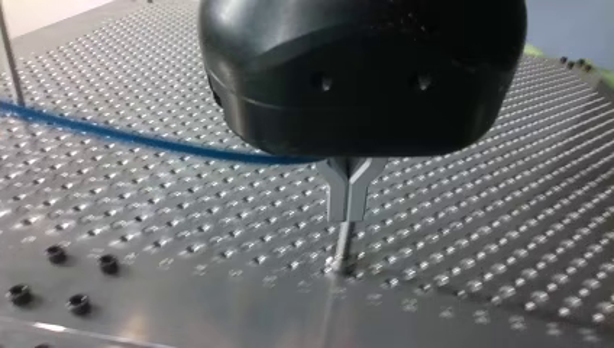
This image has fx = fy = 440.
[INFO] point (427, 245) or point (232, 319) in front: point (232, 319)
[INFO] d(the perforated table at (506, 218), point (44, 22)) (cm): 63.2
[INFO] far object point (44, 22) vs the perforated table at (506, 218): point (44, 22)
